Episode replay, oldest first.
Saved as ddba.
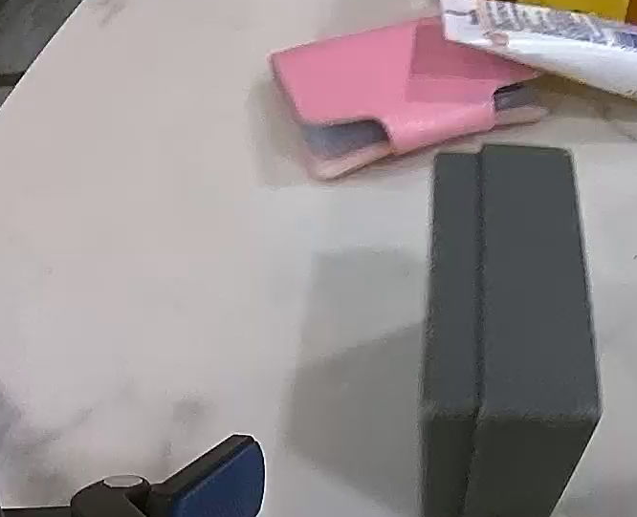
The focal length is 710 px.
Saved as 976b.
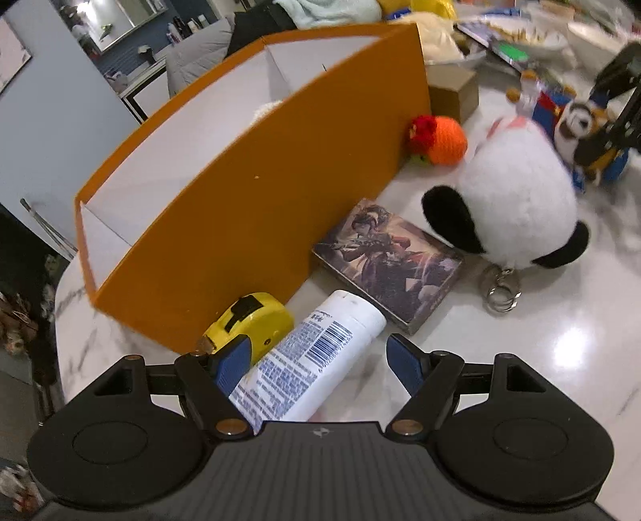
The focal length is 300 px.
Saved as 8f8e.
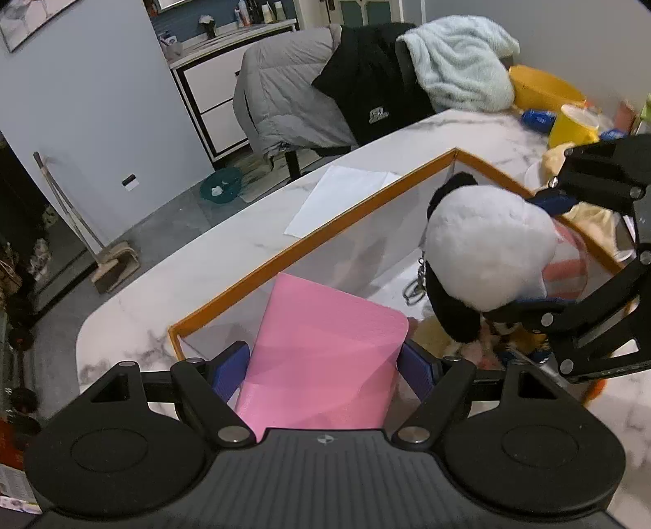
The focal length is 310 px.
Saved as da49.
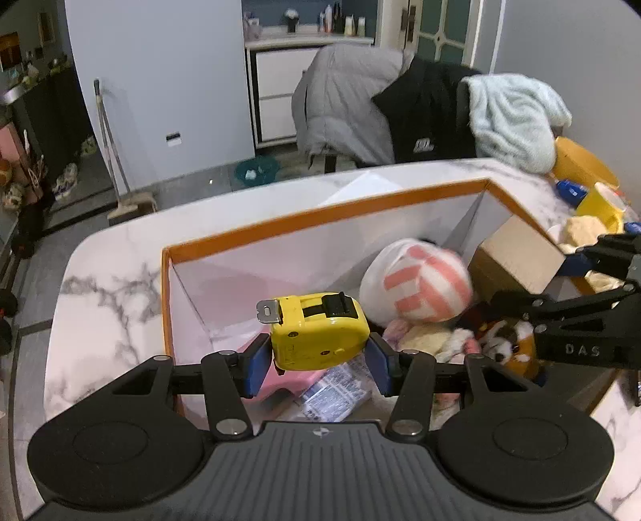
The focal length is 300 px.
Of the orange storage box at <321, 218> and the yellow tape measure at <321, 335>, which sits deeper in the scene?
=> The orange storage box
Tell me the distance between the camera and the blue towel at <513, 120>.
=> 49.1 cm
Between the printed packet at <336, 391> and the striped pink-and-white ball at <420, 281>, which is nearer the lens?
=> The striped pink-and-white ball
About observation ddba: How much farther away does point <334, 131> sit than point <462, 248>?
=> 11.6 cm
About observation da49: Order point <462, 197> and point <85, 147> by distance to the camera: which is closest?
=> Point <462, 197>
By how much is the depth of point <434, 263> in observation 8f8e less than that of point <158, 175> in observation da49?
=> 139.0 cm
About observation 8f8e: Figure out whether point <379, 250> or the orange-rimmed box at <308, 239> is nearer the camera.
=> The orange-rimmed box at <308, 239>
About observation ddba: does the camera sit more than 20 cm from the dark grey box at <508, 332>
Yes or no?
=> No
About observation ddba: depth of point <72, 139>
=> 31.1 cm
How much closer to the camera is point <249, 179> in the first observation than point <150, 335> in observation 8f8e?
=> 4.8 cm
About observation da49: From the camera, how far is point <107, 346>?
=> 25.0 cm
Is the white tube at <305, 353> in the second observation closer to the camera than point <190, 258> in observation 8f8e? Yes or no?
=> Yes
